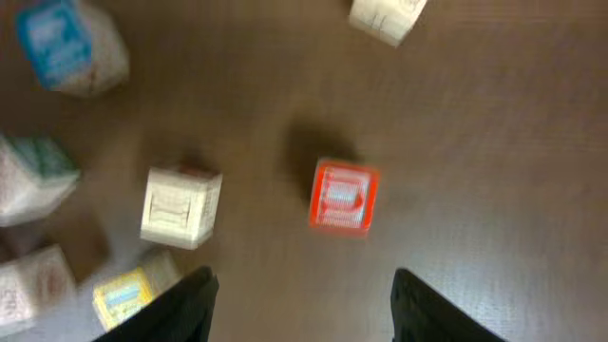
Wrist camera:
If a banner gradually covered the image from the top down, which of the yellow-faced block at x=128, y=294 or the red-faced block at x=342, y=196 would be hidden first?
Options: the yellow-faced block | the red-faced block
the red-faced block

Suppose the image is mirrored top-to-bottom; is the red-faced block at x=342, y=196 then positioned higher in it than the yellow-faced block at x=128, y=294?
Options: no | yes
no

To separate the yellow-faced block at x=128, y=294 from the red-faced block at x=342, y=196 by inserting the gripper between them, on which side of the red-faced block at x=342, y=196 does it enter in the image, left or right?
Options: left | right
left

